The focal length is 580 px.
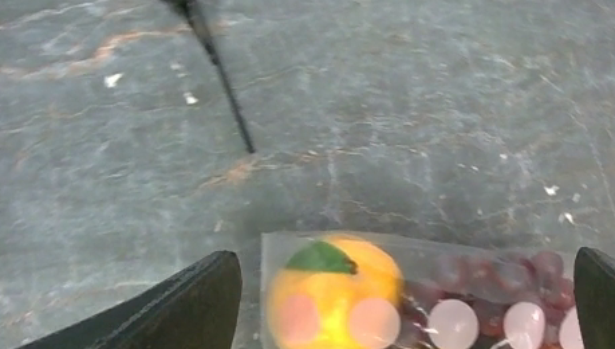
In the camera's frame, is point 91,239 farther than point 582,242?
No

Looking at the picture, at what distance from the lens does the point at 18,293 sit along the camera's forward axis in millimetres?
357

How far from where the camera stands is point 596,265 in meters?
0.12

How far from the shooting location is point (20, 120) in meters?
0.38

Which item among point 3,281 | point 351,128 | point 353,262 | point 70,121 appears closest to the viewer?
point 353,262

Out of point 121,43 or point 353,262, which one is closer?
point 353,262

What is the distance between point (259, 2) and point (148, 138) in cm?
12.2

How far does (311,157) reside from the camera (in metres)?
0.40

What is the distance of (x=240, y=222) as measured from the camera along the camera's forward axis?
0.38 metres

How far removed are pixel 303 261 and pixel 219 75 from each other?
0.15 metres

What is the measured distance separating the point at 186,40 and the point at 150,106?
5.1 cm

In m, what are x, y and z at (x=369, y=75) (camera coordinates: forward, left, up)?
(0.419, -0.046, 0.071)

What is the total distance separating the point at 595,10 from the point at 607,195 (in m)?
0.16

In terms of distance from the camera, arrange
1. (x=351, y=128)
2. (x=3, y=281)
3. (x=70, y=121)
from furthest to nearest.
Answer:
1. (x=351, y=128)
2. (x=70, y=121)
3. (x=3, y=281)

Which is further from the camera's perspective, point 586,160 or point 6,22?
point 586,160

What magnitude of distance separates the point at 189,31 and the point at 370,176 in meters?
0.15

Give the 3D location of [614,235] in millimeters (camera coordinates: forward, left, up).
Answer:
(420, -240, -48)

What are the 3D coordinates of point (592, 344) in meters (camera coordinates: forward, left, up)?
(0.124, -0.066, -0.039)

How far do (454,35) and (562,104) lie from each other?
0.10 m

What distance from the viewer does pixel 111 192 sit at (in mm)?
376

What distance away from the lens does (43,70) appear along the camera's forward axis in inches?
15.26

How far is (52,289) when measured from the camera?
0.36 metres

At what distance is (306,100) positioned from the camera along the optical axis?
1.337ft
